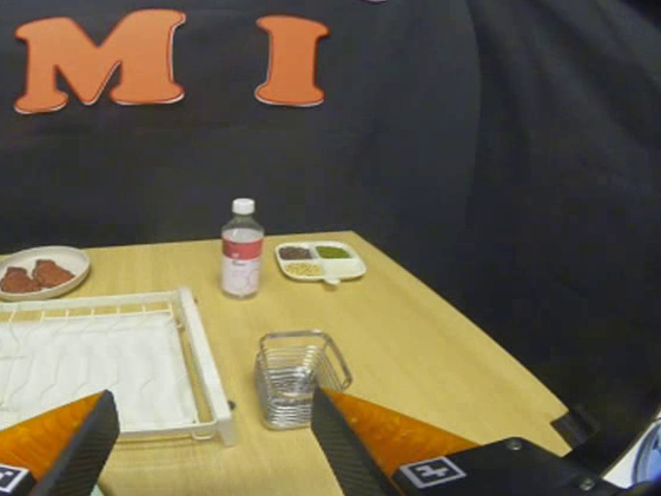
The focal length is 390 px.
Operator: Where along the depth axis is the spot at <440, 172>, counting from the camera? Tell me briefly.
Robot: Depth: 1.007 metres.
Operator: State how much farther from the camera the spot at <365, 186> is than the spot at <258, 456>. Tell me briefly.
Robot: That's about 0.679 metres.
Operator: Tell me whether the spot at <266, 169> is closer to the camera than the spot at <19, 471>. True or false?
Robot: false
